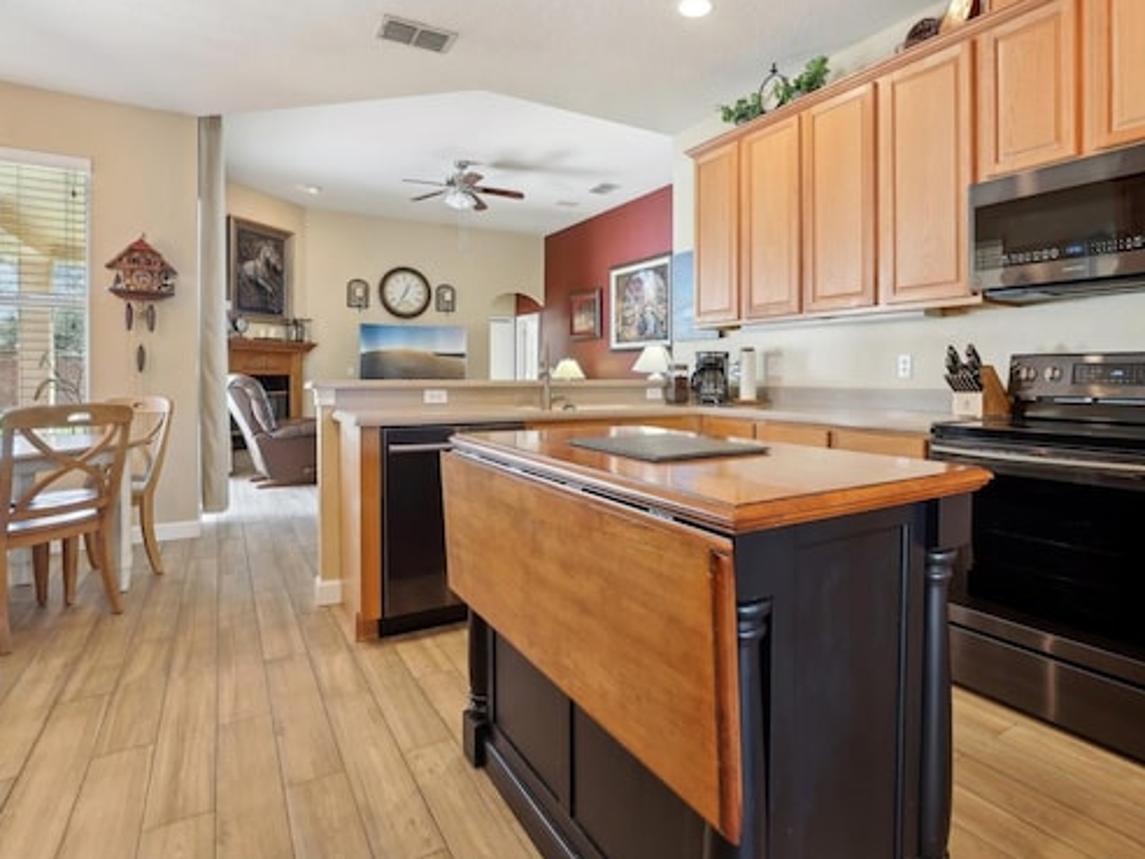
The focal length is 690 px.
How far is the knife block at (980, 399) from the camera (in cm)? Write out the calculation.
Edges: (951, 399), (1010, 399)
Actual size ≈ 22.9 cm
Size in pixels = 1010 - 951 = 59 px
Distance from the camera = focal length * actual size / size in pixels = 690 * 22.9 / 59 = 267.8 cm
